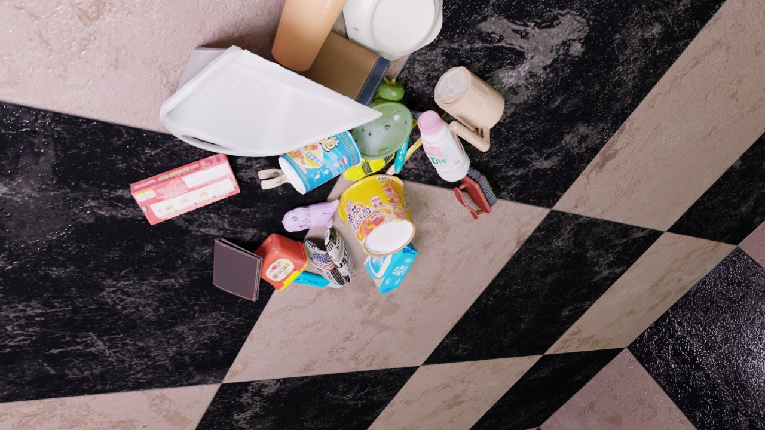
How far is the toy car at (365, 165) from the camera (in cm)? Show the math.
Edge pixels: (343, 176), (394, 154)
Actual size: about 10.3 cm
Size in pixels = sqrt((394 - 343)^2 + (176 - 154)^2) = 56 px
Focal length: about 550 px
Distance = focal length * actual size / size in pixels = 550 * 10.3 / 56 = 101.2 cm
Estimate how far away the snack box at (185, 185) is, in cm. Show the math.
Edge pixels: (138, 205), (232, 170)
Actual size: about 16.2 cm
Size in pixels = sqrt((232 - 138)^2 + (205 - 170)^2) = 100 px
Distance = focal length * actual size / size in pixels = 550 * 16.2 / 100 = 89.1 cm
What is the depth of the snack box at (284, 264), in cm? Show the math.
Edge pixels: (299, 241), (263, 279)
Actual size: about 10.2 cm
Size in pixels = sqrt((299 - 263)^2 + (279 - 241)^2) = 52 px
Distance = focal length * actual size / size in pixels = 550 * 10.2 / 52 = 107.9 cm
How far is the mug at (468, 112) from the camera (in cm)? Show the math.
Edge pixels: (438, 81), (496, 123)
Actual size: about 12.8 cm
Size in pixels = sqrt((496 - 438)^2 + (123 - 81)^2) = 72 px
Distance = focal length * actual size / size in pixels = 550 * 12.8 / 72 = 97.8 cm
